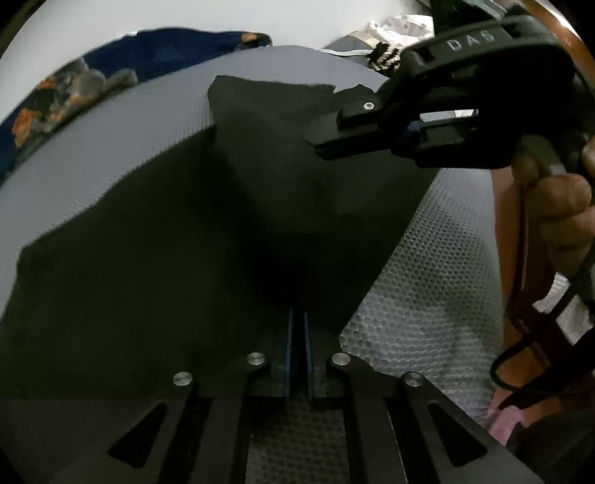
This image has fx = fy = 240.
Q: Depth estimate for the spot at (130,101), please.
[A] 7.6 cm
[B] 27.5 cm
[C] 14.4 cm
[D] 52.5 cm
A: B
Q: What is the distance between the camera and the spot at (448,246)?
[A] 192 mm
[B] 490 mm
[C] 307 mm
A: A
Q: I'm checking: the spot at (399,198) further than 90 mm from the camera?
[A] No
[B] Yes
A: B
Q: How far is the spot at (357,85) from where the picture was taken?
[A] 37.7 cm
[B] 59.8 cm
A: A
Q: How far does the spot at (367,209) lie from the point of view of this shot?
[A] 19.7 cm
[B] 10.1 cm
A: A
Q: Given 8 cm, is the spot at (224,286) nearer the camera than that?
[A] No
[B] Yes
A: A
